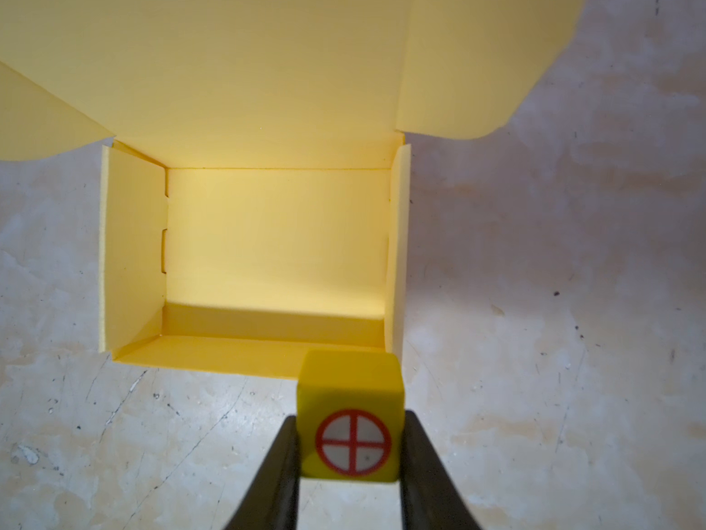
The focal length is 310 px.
Operator: How wide does the yellow cube seen at 347,395 measure?
A. 108 mm B. 15 mm C. 56 mm D. 29 mm
Robot: D
Operator: Tell me how far into the scene the paper box seen at 279,240 sits, measured from the camera.
A. 189 mm B. 279 mm C. 412 mm D. 128 mm
Robot: A
